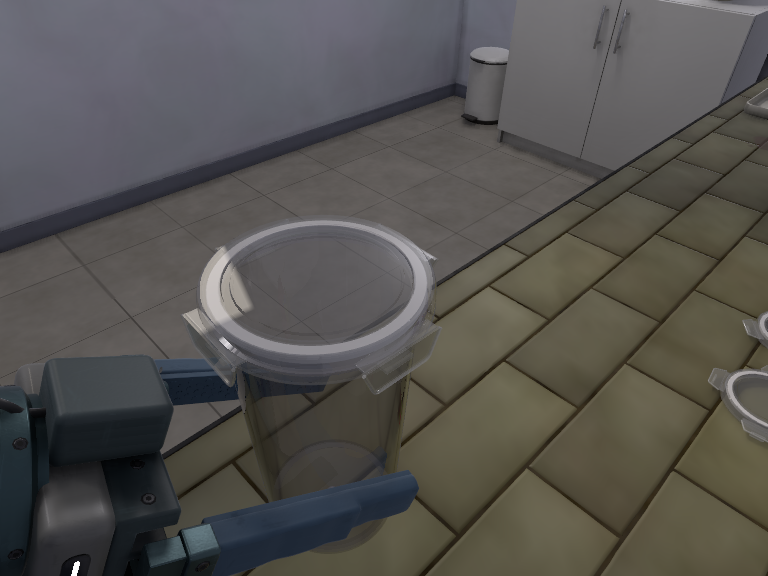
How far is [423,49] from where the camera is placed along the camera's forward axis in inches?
125.71

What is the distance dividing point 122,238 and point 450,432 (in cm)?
199.9

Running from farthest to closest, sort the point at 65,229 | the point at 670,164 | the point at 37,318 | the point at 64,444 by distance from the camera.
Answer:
the point at 65,229
the point at 37,318
the point at 670,164
the point at 64,444

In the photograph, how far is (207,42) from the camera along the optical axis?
227.7 cm

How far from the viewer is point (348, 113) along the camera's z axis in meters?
3.010

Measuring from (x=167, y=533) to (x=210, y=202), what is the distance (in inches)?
83.46

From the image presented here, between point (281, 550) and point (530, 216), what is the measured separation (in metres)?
2.309

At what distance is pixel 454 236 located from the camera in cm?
223.7

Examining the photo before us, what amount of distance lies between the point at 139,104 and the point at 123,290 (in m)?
0.803

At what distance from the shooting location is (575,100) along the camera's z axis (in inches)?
100.39

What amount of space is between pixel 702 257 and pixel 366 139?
2.382 metres

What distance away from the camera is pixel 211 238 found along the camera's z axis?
7.181ft

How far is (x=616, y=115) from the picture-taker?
2442 millimetres

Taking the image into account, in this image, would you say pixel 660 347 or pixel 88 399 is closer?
pixel 88 399

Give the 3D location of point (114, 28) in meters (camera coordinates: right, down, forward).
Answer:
(-0.994, -0.957, 2.010)

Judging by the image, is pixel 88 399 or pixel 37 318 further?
pixel 37 318

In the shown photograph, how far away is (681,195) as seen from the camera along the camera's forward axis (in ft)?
3.134

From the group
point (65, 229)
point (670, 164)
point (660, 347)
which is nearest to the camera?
point (660, 347)

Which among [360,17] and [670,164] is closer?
[670,164]

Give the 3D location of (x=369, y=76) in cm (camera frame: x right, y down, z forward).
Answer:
(-8.0, -116.2, 299.4)

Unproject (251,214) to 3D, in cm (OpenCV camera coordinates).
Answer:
(-56.9, -31.6, 234.1)

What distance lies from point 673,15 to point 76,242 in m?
2.496

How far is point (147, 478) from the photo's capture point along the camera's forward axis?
0.184 meters
